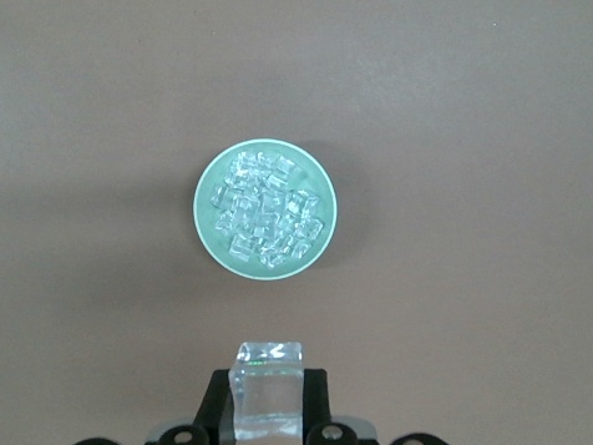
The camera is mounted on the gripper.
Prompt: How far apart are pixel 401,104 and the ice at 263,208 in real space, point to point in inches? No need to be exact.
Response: 7 inches

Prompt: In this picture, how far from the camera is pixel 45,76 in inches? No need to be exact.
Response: 19 inches

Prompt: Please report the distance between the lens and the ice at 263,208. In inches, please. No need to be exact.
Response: 19 inches

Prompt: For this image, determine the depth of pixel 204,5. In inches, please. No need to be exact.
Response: 18 inches

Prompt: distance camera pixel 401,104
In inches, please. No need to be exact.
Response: 19 inches

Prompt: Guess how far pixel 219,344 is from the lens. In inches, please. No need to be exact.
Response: 21 inches

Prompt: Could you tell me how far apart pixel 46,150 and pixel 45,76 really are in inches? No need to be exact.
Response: 3 inches

